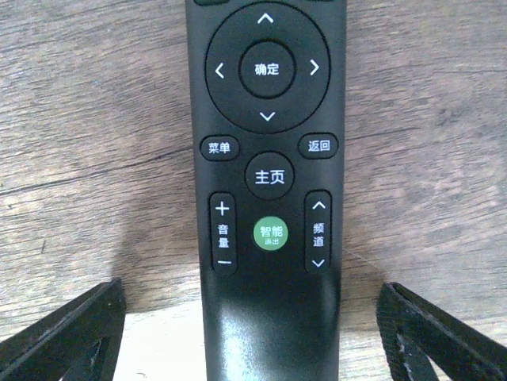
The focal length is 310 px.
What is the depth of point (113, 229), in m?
0.095
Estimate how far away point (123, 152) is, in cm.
9.1
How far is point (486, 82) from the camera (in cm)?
8.5
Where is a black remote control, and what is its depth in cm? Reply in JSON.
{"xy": [266, 59], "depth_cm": 6.9}
